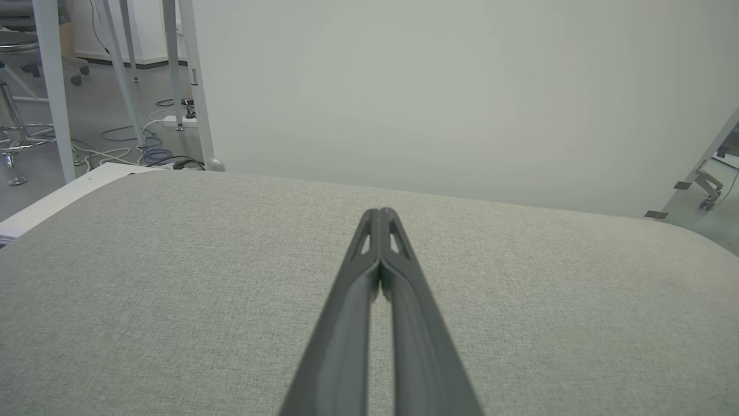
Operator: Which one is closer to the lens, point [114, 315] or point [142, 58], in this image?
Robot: point [114, 315]
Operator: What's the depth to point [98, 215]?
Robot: 32.8 centimetres
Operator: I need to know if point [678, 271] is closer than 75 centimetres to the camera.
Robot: yes
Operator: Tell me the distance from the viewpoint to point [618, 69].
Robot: 54.0 centimetres
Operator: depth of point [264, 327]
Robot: 22.9 centimetres
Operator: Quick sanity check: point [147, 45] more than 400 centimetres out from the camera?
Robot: no
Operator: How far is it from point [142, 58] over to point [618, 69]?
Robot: 326.0 centimetres
